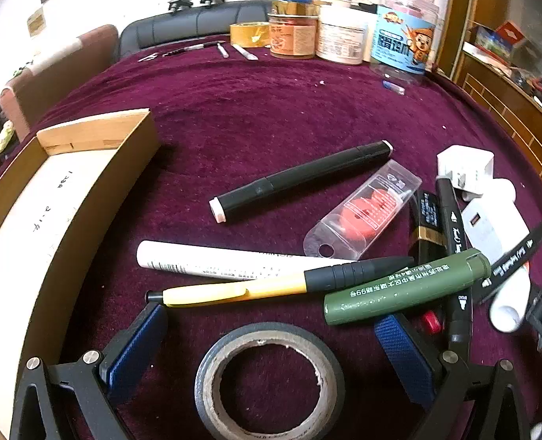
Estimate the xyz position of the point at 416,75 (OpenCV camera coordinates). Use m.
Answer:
(0.238, -0.243, 0.293)

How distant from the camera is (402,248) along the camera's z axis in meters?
0.133

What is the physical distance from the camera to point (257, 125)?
8.15 inches

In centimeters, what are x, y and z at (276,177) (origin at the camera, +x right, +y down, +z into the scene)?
(0.3, -2.6, 14.6)

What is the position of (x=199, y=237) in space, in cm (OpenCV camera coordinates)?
(-4.1, 1.0, 13.6)

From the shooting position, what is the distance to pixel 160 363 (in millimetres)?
92

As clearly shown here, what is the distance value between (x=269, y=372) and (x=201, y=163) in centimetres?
14.8

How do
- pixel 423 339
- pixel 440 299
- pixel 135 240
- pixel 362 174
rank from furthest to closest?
1. pixel 362 174
2. pixel 135 240
3. pixel 440 299
4. pixel 423 339

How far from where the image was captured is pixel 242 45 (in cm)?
40.5

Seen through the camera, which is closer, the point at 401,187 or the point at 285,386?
the point at 285,386

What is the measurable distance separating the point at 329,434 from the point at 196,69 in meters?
0.443

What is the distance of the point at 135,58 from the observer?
1.476 ft

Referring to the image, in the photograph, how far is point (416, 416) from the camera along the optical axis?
0.241 ft

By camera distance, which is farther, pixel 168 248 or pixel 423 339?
pixel 168 248

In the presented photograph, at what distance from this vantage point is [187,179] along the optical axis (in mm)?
165

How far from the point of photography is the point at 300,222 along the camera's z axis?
143mm

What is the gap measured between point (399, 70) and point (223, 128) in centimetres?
31.1

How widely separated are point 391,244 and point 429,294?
0.175ft

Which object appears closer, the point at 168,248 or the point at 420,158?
the point at 168,248

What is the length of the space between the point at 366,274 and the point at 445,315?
5.2 centimetres

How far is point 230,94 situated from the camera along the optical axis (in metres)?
0.250

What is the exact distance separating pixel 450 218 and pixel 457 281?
0.171 ft

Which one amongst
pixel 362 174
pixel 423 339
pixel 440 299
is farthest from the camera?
pixel 362 174
